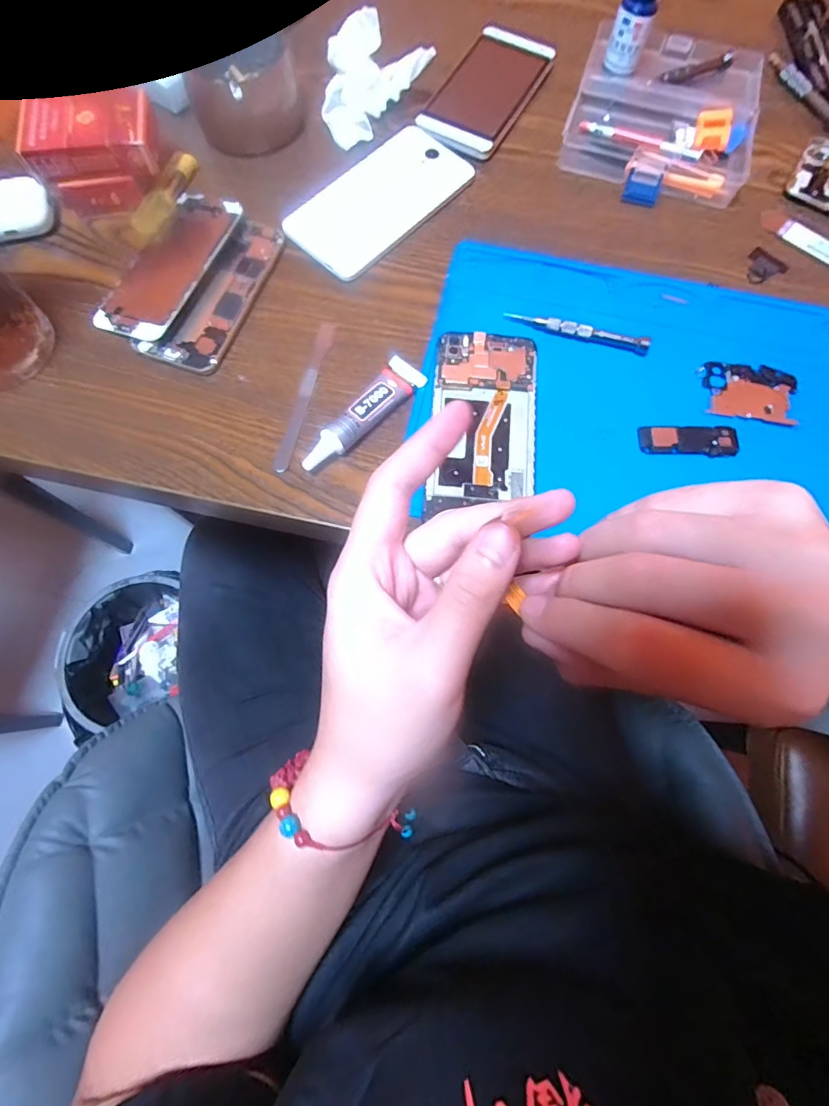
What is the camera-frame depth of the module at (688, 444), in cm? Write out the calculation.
Edge pixels: (638, 442), (738, 442)
Actual size parallel to the image plane ≈ 6.8 cm
Apparent size = 738 - 638 = 100 px
Focal length ≈ 470 px
Depth = focal length × actual size / apparent size = 470 × 6.8 / 100 = 32.0 cm
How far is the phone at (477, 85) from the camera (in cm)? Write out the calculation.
Edge pixels: (525, 37), (447, 147)
Actual size parallel to the image plane ≈ 11.8 cm
Apparent size = √((525 - 447)² + (147 - 37)²) = 135 px
Depth = focal length × actual size / apparent size = 470 × 11.8 / 135 = 41.1 cm
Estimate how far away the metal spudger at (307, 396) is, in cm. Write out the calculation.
Edge pixels: (329, 323), (277, 473)
Actual size parallel to the image plane ≈ 11.2 cm
Apparent size = √((329 - 277)² + (473 - 323)²) = 159 px
Depth = focal length × actual size / apparent size = 470 × 11.2 / 159 = 33.1 cm
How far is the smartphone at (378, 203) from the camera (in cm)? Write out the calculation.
Edge pixels: (310, 257), (445, 147)
Actual size parallel to the image plane ≈ 14.0 cm
Apparent size = √((445 - 310)² + (257 - 147)²) = 174 px
Depth = focal length × actual size / apparent size = 470 × 14.0 / 174 = 37.8 cm
